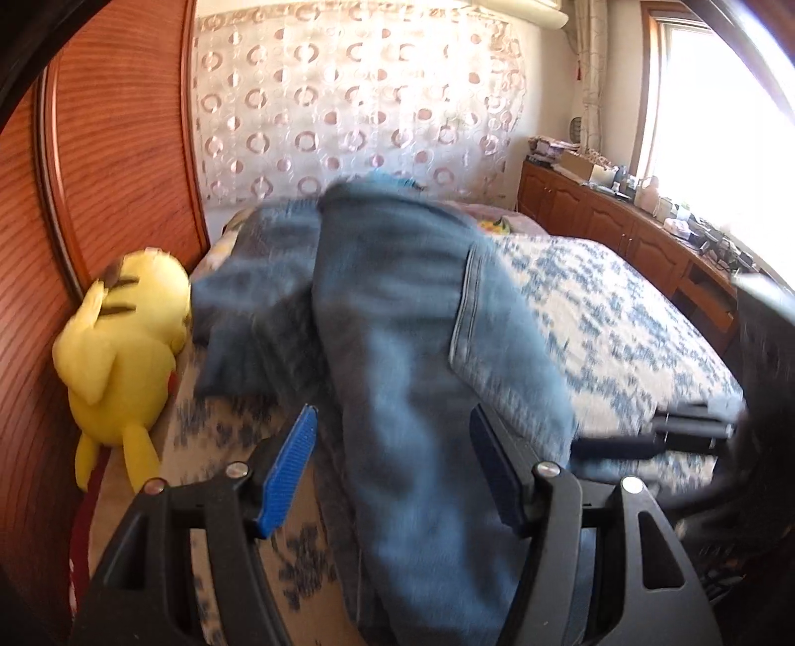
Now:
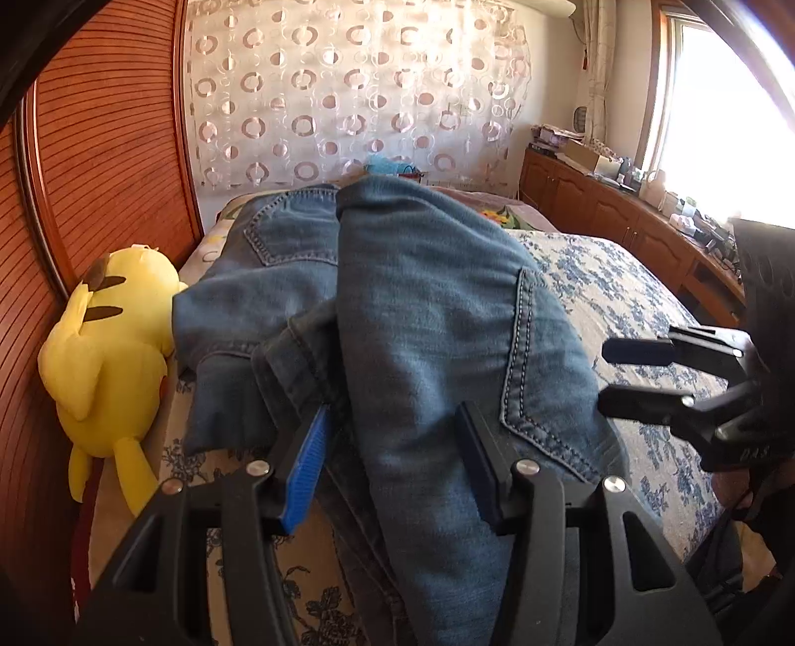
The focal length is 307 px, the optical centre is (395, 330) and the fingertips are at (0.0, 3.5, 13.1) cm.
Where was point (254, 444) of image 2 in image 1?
[255, 392]
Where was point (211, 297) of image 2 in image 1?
[224, 280]
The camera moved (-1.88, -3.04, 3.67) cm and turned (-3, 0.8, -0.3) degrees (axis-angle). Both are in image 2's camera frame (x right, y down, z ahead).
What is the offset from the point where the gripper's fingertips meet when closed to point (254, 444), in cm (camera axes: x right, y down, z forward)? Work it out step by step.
Match in image 1: (255, 392)
Lens distortion: too large to triangulate
Depth ≈ 13.4 cm
Right of the camera ≈ -7.0 cm
Down from the camera ≈ 5.6 cm
From the fingertips = (right, down, depth) − fingertips = (-7.0, 5.6, 13.4) − (0.0, 3.5, 13.1) = (-7.0, 2.1, 0.3) cm
Between the fingers? no
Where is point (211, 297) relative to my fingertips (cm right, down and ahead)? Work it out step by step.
Match in image 1: (224, 280)
Lens distortion: too large to triangulate
Depth ≈ 17.8 cm
Right of the camera ≈ -12.3 cm
Down from the camera ≈ -2.2 cm
From the fingertips = (right, down, depth) − fingertips = (-12.3, -2.2, 17.8) − (0.0, 3.5, 13.1) = (-12.3, -5.7, 4.7) cm
Between the fingers? no
